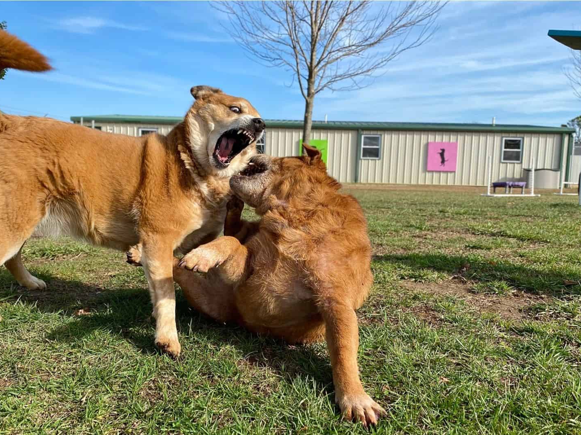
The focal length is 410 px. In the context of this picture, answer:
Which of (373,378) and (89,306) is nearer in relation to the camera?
(373,378)

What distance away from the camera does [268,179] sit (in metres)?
3.12

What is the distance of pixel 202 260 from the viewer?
238 cm

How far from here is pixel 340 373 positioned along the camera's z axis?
2.13 metres

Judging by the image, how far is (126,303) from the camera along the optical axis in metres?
3.37

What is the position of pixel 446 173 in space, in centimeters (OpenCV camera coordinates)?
(1041, -294, 2802)

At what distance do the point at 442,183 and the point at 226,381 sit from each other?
28.1 meters

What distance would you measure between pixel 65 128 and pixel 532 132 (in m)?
30.9

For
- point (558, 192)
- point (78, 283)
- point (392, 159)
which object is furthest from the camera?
point (392, 159)

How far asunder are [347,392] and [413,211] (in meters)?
8.96

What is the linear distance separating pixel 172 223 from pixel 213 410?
4.78ft

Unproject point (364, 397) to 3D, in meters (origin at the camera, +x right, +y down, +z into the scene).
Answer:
(0.36, 0.89, 2.04)

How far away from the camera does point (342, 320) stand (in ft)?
7.50

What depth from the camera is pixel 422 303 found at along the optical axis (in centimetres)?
344

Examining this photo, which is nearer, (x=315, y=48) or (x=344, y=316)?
(x=344, y=316)

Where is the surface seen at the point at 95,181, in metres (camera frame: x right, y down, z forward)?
(-1.49, -0.28, 3.12)

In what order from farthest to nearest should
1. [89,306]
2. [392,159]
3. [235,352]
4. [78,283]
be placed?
[392,159] > [78,283] > [89,306] > [235,352]

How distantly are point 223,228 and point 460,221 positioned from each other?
645 centimetres

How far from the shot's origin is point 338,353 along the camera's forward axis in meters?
2.19

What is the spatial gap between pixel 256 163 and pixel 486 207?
1006 cm

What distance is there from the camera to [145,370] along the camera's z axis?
7.61ft

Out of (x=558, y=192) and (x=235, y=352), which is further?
(x=558, y=192)

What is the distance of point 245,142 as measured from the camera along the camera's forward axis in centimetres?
372
